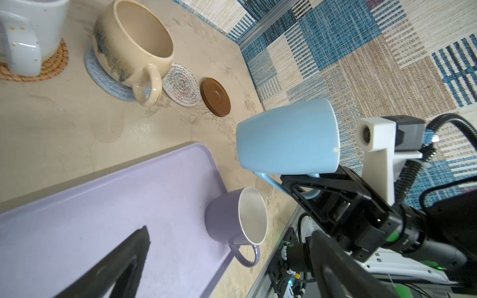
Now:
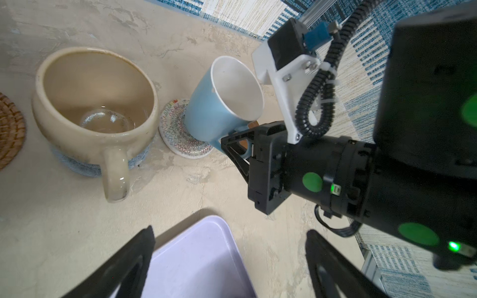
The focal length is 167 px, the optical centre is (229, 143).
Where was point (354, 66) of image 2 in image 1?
[292, 65]
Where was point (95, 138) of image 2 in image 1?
[146, 55]
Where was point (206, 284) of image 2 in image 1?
[198, 185]
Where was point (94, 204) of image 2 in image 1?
[120, 116]
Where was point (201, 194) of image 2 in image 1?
[190, 131]
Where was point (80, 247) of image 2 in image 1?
[115, 141]
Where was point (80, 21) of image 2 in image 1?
out of view
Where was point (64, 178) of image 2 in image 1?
[98, 94]
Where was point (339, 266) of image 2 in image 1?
on the gripper
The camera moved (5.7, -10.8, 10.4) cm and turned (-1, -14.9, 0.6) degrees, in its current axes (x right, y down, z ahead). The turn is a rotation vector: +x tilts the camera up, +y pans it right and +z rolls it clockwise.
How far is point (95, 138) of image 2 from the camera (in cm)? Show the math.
Same point in image 1: (146, 55)
Lens distortion: small, but non-square pixels can throw off triangulation
Depth by eye ≈ 13.4 cm
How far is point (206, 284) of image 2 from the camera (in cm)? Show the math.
Same point in image 1: (198, 185)
Lens distortion: small, but non-square pixels can throw off triangulation
Depth by eye ≈ 22.7 cm
